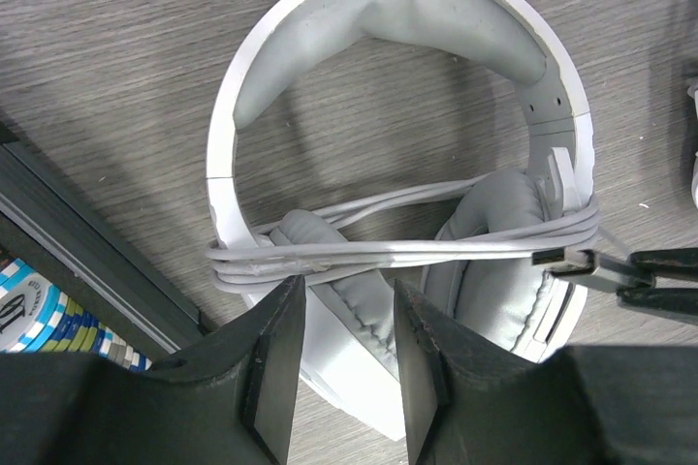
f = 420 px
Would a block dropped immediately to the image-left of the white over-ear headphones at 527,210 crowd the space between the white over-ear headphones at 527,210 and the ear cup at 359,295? yes
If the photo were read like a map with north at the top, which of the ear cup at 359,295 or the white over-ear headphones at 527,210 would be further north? the white over-ear headphones
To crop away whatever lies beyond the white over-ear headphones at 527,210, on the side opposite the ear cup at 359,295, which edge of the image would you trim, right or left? right
